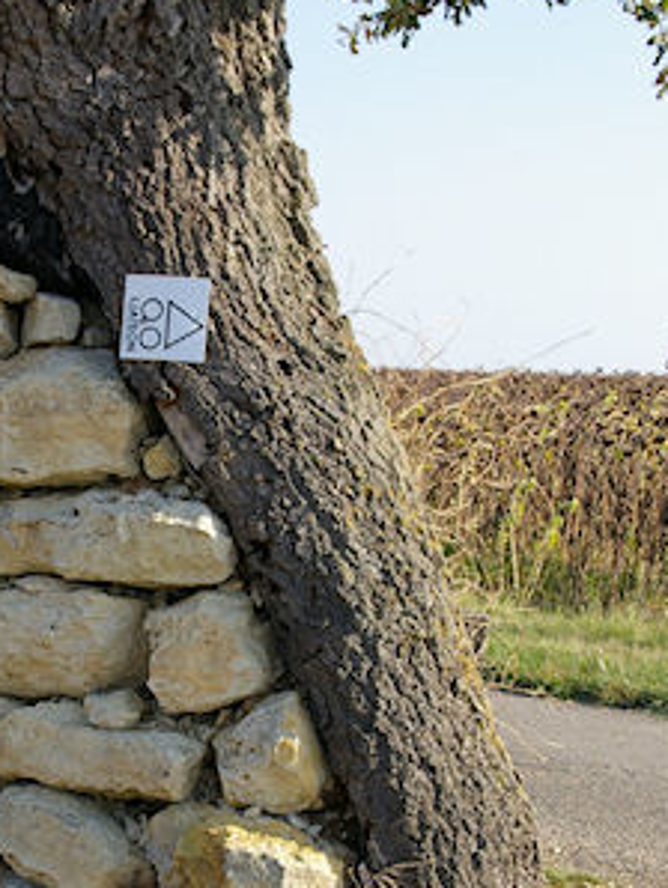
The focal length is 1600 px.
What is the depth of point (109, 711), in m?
3.120
